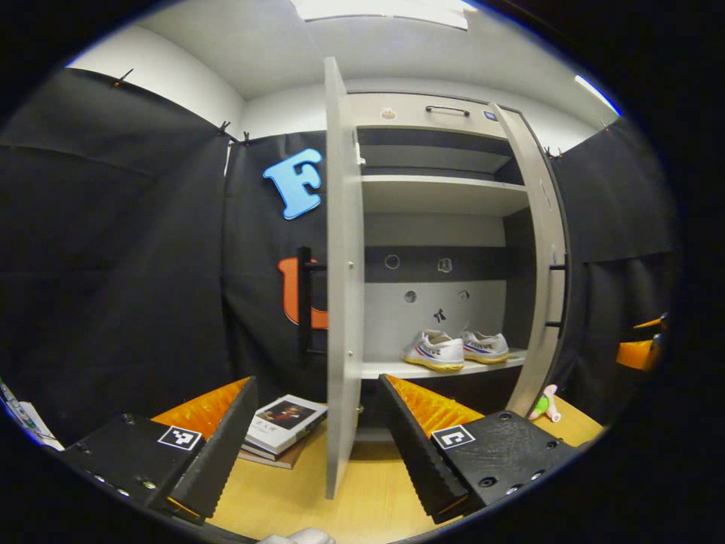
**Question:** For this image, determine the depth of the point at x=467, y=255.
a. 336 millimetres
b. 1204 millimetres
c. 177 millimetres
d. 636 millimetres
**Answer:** d

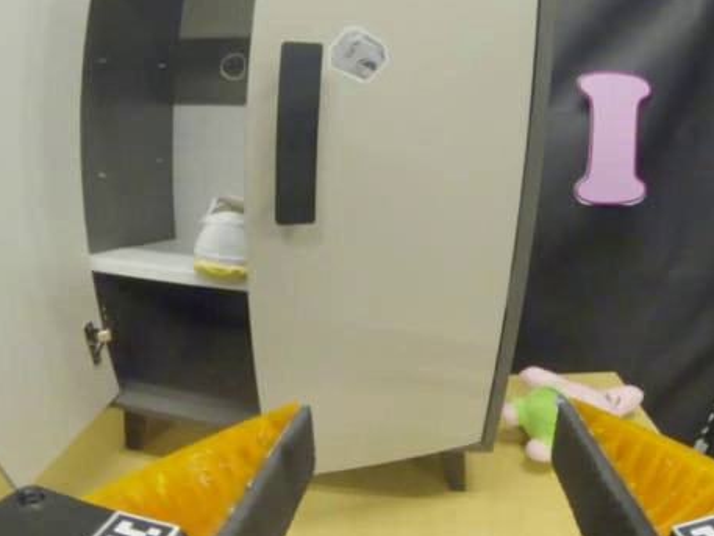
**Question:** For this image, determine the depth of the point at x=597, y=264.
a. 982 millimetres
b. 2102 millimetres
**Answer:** a

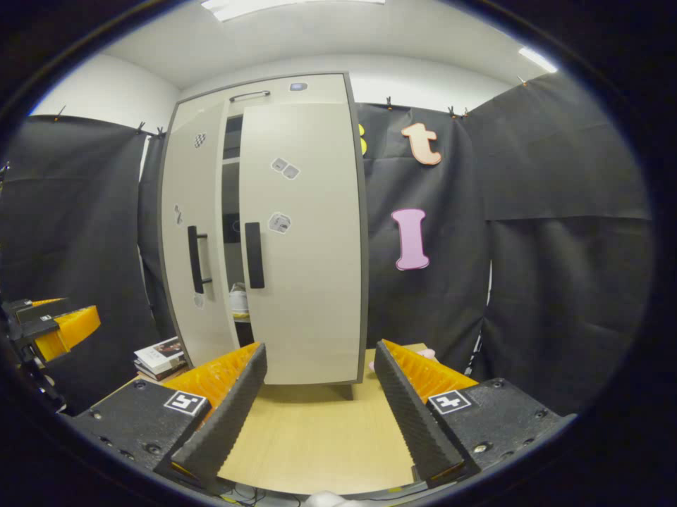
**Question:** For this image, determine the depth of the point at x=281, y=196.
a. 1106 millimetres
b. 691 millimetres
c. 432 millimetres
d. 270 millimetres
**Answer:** c

